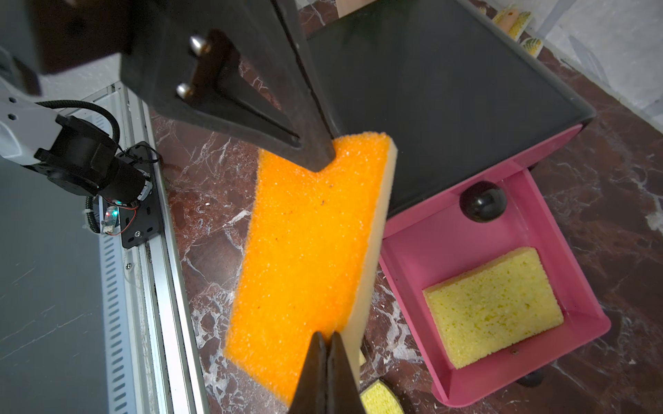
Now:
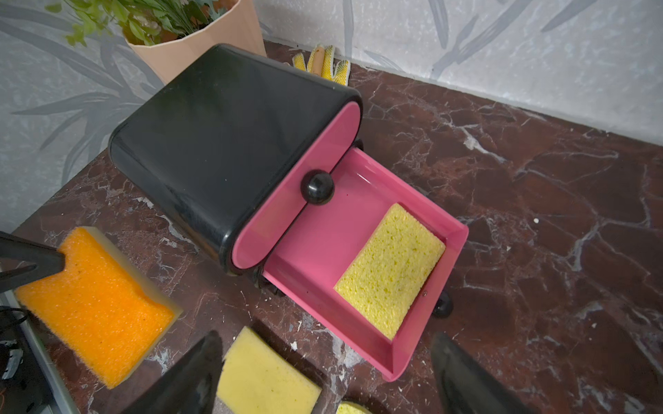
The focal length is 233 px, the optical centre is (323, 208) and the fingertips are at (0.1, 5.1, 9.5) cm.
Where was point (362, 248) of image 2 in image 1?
[470, 271]
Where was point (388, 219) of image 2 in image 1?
[516, 260]
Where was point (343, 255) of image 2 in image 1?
[446, 268]
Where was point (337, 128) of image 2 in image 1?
[542, 148]
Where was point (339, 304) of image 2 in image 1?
[420, 307]
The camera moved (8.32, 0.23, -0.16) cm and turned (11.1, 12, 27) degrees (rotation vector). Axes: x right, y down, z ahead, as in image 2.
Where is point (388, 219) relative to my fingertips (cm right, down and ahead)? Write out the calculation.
In image 1: (516, 260)
Lens distortion: small
Corrected for the turn = (516, 260) rotated by (-11.1, -12, -27) degrees = (461, 223)
Parallax in x = 461 - 388 = 73 px
Pixels from centre = 461 - 323 = 138 px
Depth = (focal length × move right - pixels from centre × move ahead) / parallax = (233 × 8.32 - 138 × (-0.16)) / 73 = (1938.56 - (-22.08)) / 73 = 1960.64 / 73 = 26.9 cm
Right of the camera ≈ 7.5 cm
Down from the camera ≈ 1.1 cm
From the fingertips = (right, down, depth) - fingertips = (7.5, 1.1, 26.9) - (0.1, 5.1, 9.5) = (7.4, -4.0, 17.4) cm
Between the fingers? no
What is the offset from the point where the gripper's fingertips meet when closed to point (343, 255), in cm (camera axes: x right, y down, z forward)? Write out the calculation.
In image 1: (446, 268)
Lens distortion: small
Corrected for the turn = (446, 268) rotated by (-11.1, -12, -27) degrees = (417, 259)
Parallax in x = 417 - 343 = 74 px
Pixels from centre = 417 - 323 = 94 px
Depth = (focal length × move right - pixels from centre × move ahead) / parallax = (233 × 8.32 - 94 × (-0.16)) / 74 = (1938.56 - (-15.04)) / 74 = 1953.6 / 74 = 26.4 cm
Right of the camera ≈ 2.2 cm
Down from the camera ≈ 5.0 cm
From the fingertips = (right, down, depth) - fingertips = (2.2, 5.0, 26.4) - (0.1, 5.1, 9.5) = (2.1, -0.1, 16.9) cm
Between the fingers? no
